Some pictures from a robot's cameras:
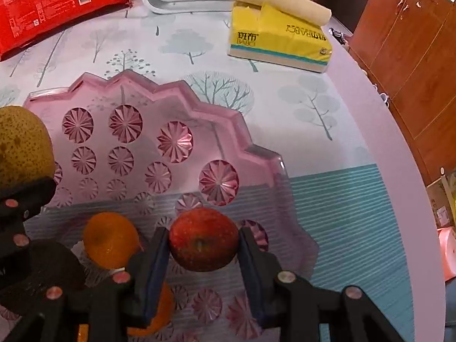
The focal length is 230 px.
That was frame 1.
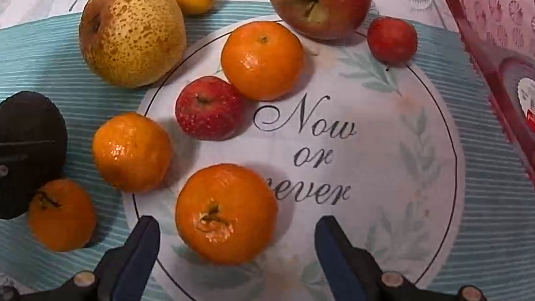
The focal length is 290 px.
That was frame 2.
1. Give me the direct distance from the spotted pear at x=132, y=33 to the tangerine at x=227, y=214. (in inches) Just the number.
4.0
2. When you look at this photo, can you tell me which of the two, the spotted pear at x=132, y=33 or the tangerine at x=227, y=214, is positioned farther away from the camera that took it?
spotted pear
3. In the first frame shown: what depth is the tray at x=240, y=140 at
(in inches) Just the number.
5.4
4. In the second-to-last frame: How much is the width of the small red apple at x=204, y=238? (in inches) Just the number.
1.3
